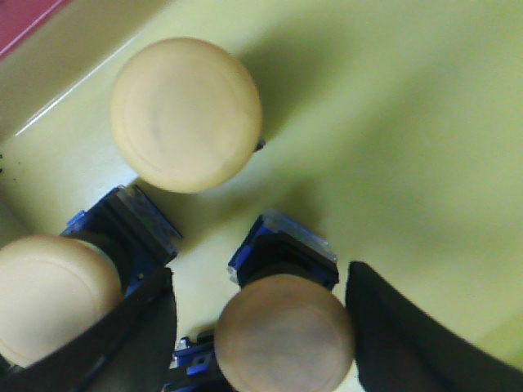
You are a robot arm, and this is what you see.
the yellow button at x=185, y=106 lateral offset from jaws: 0.8 inches to the left
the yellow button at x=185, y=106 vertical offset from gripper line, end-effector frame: 2.1 inches up
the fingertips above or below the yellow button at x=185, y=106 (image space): below
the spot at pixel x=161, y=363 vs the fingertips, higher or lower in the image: lower
